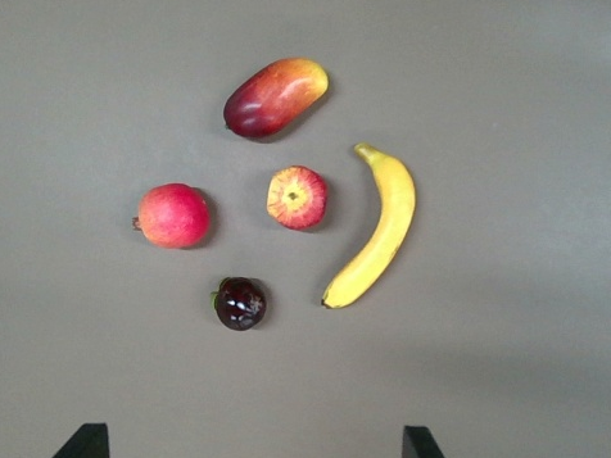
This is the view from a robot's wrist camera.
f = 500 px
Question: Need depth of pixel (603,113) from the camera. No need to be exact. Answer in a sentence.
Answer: I'd say 566 mm.

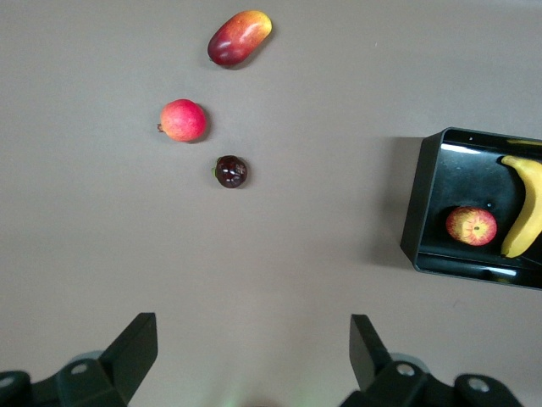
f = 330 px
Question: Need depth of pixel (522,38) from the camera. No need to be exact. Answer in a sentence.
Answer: I'd say 580 mm.

